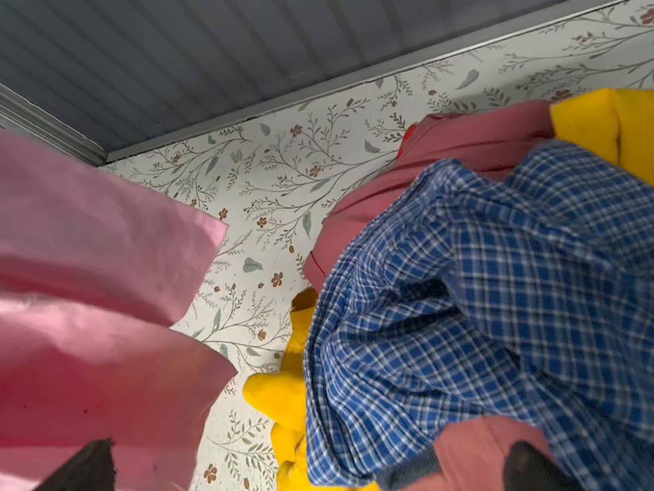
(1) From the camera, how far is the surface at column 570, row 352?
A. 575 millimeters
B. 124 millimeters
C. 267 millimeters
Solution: B
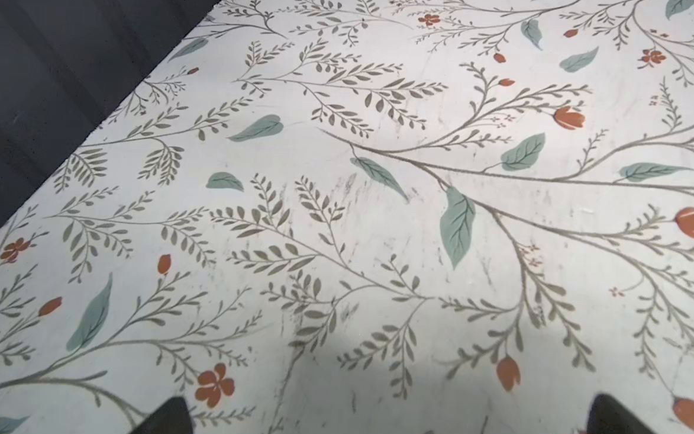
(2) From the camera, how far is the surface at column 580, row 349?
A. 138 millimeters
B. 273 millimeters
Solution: A
